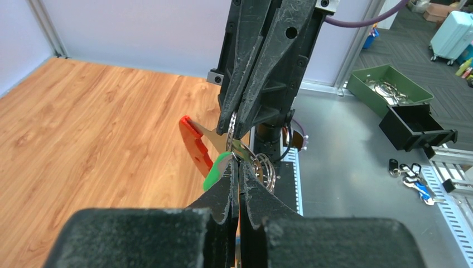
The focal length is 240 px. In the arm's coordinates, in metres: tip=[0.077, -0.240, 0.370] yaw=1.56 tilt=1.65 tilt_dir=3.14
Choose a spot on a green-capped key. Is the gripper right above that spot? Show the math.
Green-capped key: at (221, 163)
Where the gripper would land: (238, 164)
Offset right in the image ≈ -0.011 m
Offset up in the image ≈ -0.004 m
Image right, in the arm's axes = (cos(yaw), sin(yaw)) = (cos(1.56), sin(1.56)) = (0.011, 1.000)
Image up, in the arm's axes = (-sin(yaw), cos(yaw)) = (-1.000, 0.011)
Move = offset right × image right + offset up × image up = -0.011 × (0.011, 1.000) + (-0.004) × (-1.000, 0.011) = (0.004, -0.011) m
Goal = tip + move = (0.077, -0.240) + (0.004, -0.011) = (0.081, -0.251) m
Distance to move = √(0.004² + (-0.011)²) = 0.012 m
Lined up (within 0.02 m)? 0.012 < 0.02, so yes
